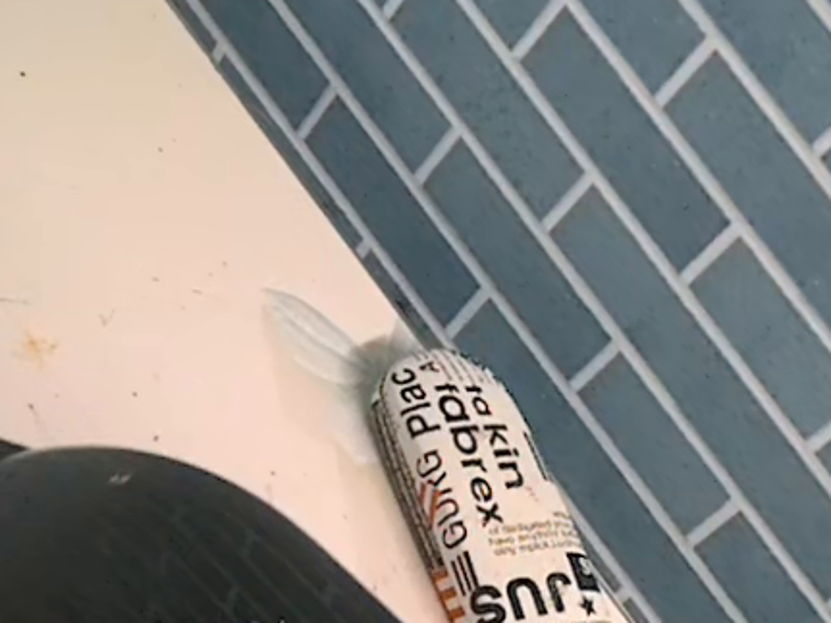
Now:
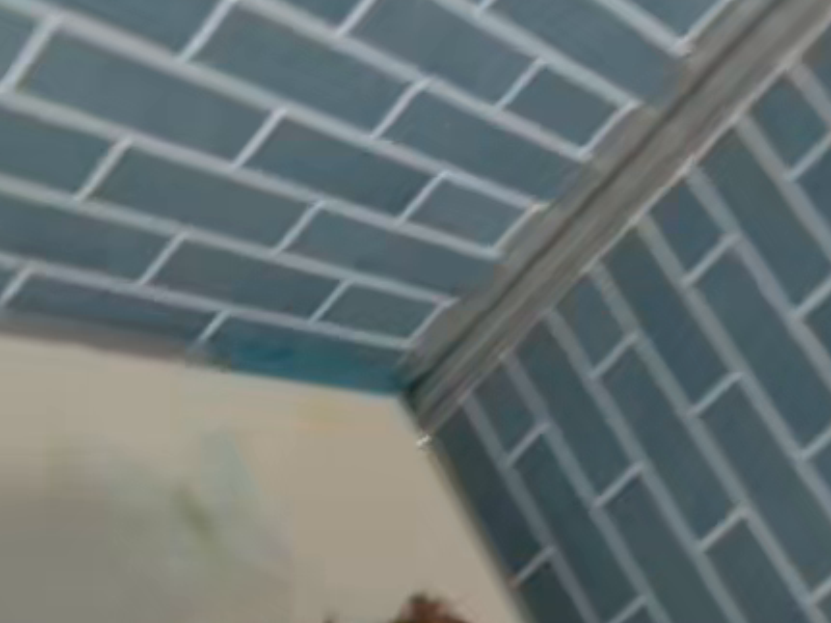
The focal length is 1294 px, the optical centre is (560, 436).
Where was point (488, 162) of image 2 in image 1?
out of view
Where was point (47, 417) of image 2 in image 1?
out of view
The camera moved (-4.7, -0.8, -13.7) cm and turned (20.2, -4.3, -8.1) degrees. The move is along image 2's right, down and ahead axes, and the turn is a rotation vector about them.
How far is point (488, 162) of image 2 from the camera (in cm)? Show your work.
Same point in image 1: out of view, so can't triangulate
Depth by eye ≈ 73.0 cm
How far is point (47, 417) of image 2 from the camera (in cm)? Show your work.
Same point in image 1: out of view, so can't triangulate
Depth by eye ≈ 56.9 cm
